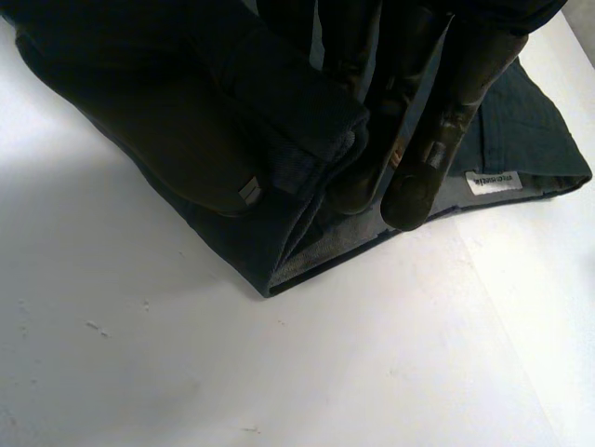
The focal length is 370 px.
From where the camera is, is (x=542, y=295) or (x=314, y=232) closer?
(x=314, y=232)

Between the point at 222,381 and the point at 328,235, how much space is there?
0.08m

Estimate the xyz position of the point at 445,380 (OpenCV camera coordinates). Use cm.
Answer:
(7.6, 8.0, 18.2)

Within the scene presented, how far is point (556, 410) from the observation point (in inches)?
8.69

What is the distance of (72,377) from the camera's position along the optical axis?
10.7 cm

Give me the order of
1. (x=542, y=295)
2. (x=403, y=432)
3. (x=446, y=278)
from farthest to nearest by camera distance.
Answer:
(x=542, y=295)
(x=446, y=278)
(x=403, y=432)

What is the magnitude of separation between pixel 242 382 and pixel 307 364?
0.03 m

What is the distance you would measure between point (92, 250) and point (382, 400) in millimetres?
131

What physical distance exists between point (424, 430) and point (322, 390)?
59 millimetres

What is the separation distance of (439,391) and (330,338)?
68mm

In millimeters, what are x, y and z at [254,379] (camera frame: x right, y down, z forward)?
(-15, 58, 133)

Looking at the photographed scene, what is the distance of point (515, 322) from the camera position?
0.23m

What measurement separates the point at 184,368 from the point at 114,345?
0.02m

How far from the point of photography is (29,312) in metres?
0.11

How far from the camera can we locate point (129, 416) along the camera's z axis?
0.11m

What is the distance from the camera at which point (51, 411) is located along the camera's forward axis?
10.2 centimetres

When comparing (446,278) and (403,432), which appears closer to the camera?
(403,432)

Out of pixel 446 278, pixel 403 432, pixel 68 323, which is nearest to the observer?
pixel 68 323

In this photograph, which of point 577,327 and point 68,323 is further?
point 577,327

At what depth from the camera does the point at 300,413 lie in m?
0.14

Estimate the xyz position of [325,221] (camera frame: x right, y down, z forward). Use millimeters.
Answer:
(14, 0, 168)

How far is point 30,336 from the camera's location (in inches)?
4.13

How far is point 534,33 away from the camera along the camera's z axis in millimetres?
452
